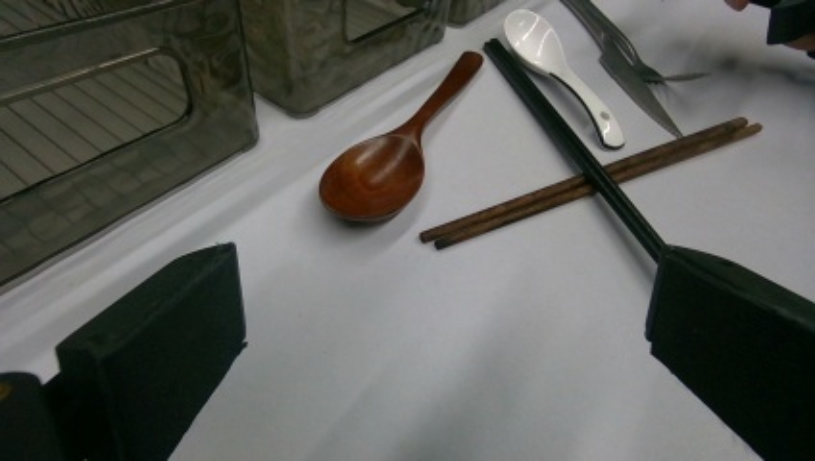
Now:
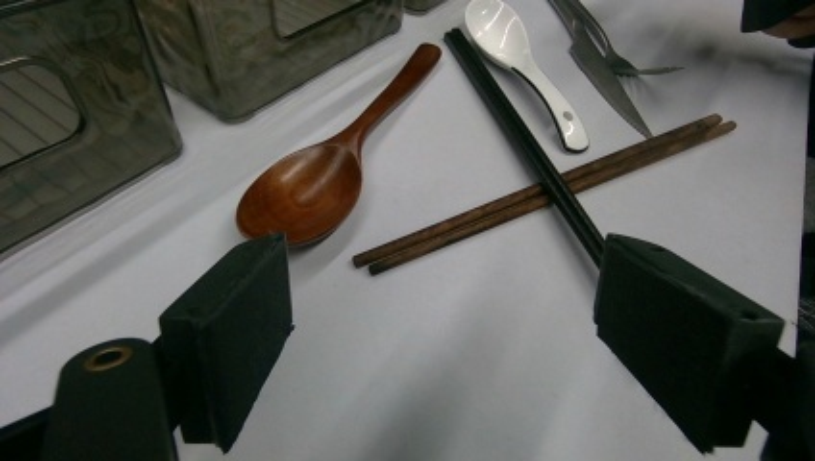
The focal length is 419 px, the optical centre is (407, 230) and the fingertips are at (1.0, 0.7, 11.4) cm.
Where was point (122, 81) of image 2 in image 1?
[222, 74]
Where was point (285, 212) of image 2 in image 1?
[357, 192]
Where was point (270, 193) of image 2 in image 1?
[342, 175]
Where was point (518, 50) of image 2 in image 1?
[554, 58]
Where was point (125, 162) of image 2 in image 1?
[212, 148]
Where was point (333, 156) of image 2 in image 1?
[397, 145]
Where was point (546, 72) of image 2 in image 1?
[582, 77]
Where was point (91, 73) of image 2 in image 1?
[201, 65]
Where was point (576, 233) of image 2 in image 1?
[623, 221]
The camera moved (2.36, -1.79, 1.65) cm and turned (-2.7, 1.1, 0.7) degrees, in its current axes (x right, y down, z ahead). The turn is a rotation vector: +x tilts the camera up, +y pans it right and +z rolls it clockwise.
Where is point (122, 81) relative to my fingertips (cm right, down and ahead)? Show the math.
Match in image 1: (222, 74)
Lens distortion: small
Without the rotation = (222, 74) rotated by (2.7, -1.1, -0.7) degrees = (207, 52)
Shift in x = 207 − 122 = 85 px
Pixels from centre = 207 − 407 = -200 px
Depth = (focal length × move right − pixels from centre × move ahead) / shift = (419 × 2.36 − (-200) × 1.65) / 85 = (988.84 − (-330)) / 85 = 1318.84 / 85 = 15.5 cm
Right of the camera ≈ -10.7 cm
Down from the camera ≈ -5.6 cm
From the fingertips = (right, down, depth) − fingertips = (-10.7, -5.6, 15.5) − (1.0, 0.7, 11.4) = (-11.7, -6.3, 4.1) cm
Between the fingers? no
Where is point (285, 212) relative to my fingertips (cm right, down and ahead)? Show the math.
Match in image 1: (357, 192)
Lens distortion: small
Without the rotation = (357, 192) rotated by (2.7, -1.1, -0.7) degrees = (348, 173)
Shift in x = 348 − 285 = 63 px
Pixels from centre = 348 − 407 = -59 px
Depth = (focal length × move right − pixels from centre × move ahead) / shift = (419 × 2.36 − (-59) × 1.65) / 63 = (988.84 − (-97.35)) / 63 = 1086.19 / 63 = 17.2 cm
Right of the camera = (x − centre x) × depth / focal length = (285 − 407) × 17.2 / 419 = -5.0 cm
Down from the camera = (y − centre y) × depth / focal length = (212 − 230) × 17.2 / 419 = -0.7 cm
From the fingertips = (right, down, depth) − fingertips = (-5.0, -0.7, 17.2) − (1.0, 0.7, 11.4) = (-6.0, -1.4, 5.8) cm
Between the fingers? no
